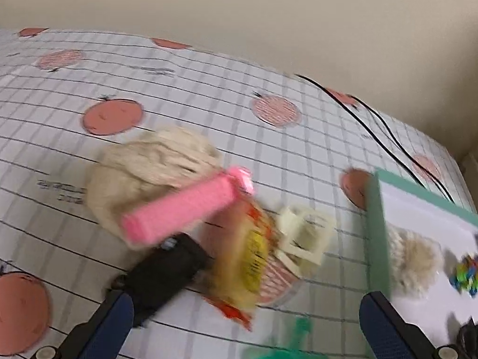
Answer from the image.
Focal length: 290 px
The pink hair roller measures 0.9 in across.
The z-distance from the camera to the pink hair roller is 6.4 in.
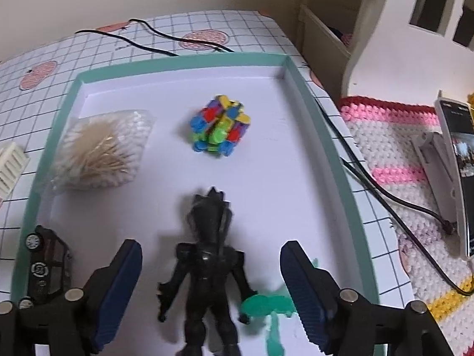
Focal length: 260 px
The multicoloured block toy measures 1.4 in across.
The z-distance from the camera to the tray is 7.6 in.
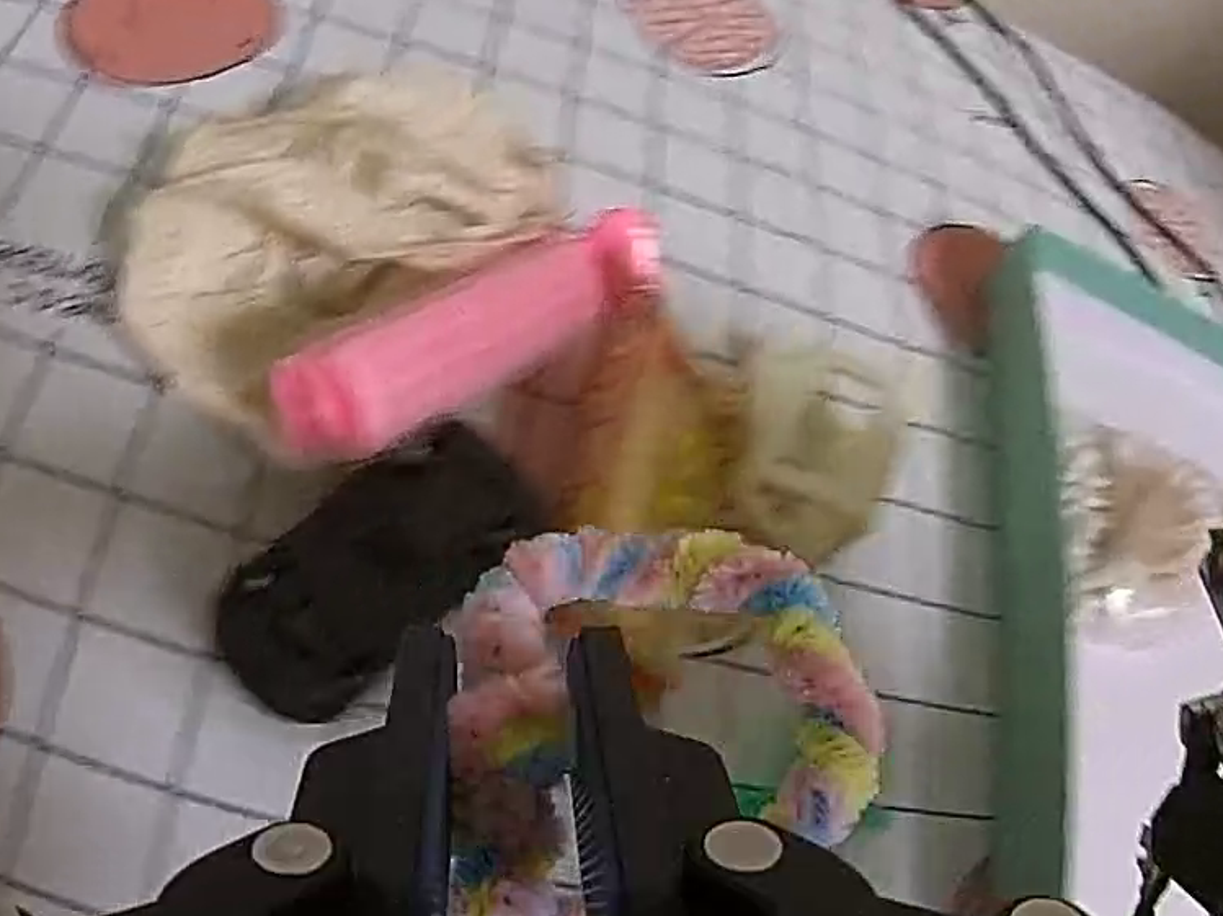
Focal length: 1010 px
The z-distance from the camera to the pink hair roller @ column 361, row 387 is 7.1 in.
